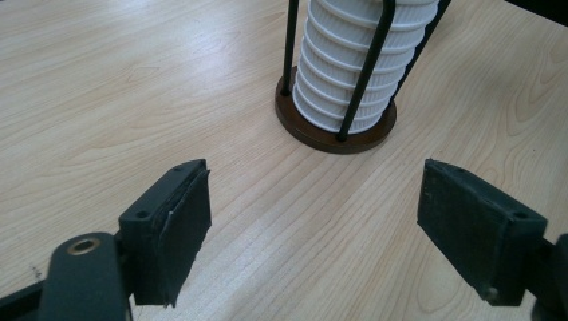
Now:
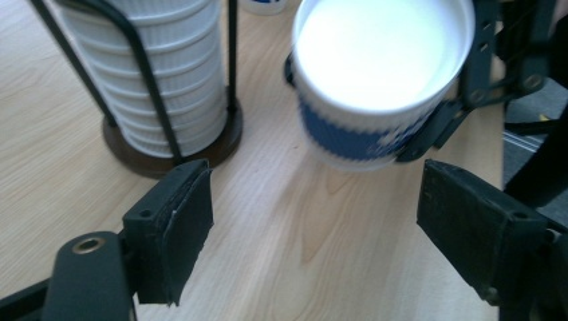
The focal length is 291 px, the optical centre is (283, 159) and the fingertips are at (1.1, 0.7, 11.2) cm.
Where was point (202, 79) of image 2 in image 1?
[401, 64]
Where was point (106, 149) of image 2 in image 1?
[274, 112]
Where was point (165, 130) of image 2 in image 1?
[350, 104]
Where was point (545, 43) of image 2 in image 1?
out of view
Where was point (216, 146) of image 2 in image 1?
[374, 131]
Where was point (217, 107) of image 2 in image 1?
[390, 95]
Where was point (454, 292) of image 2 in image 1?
out of view
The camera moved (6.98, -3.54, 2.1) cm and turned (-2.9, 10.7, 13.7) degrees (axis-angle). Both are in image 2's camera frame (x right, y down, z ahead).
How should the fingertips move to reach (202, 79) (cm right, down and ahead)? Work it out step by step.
Same point in image 1: (401, 64)
Lens distortion: small
With the camera's turn undone = (401, 64) rotated by (2.9, -10.7, -13.7) degrees = (317, 34)
Parallax in x = 317 - 202 = 115 px
Pixels from centre = 317 - 283 = 34 px
Depth = (focal length * move right - pixels from centre * move ahead) / parallax = (291 * 6.98 - 34 * 2.1) / 115 = (2031.18 - 71.4) / 115 = 1959.78 / 115 = 17.0 cm
Right of the camera = (x - centre x) * depth / focal length = (202 - 283) * 17.0 / 291 = -4.7 cm
Down from the camera = (y - centre y) * depth / focal length = (79 - 159) * 17.0 / 291 = -4.7 cm
From the fingertips = (right, down, depth) - fingertips = (-4.7, -4.7, 17.0) - (1.1, 0.7, 11.2) = (-5.8, -5.4, 5.8) cm
Would closing now pinch that exact spot? no
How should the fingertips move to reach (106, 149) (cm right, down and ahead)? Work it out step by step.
Same point in image 1: (274, 112)
Lens distortion: small
With the camera's turn undone = (274, 112) rotated by (2.9, -10.7, -13.7) degrees = (206, 106)
Parallax in x = 206 - 106 = 100 px
Pixels from centre = 206 - 283 = -77 px
Depth = (focal length * move right - pixels from centre * move ahead) / parallax = (291 * 6.98 - (-77) * 2.1) / 100 = (2031.18 - (-161.7)) / 100 = 2192.88 / 100 = 21.9 cm
Right of the camera = (x - centre x) * depth / focal length = (106 - 283) * 21.9 / 291 = -13.3 cm
Down from the camera = (y - centre y) * depth / focal length = (149 - 159) * 21.9 / 291 = -0.8 cm
From the fingertips = (right, down, depth) - fingertips = (-13.3, -0.8, 21.9) - (1.1, 0.7, 11.2) = (-14.4, -1.5, 10.7) cm
Would closing now pinch that exact spot? no
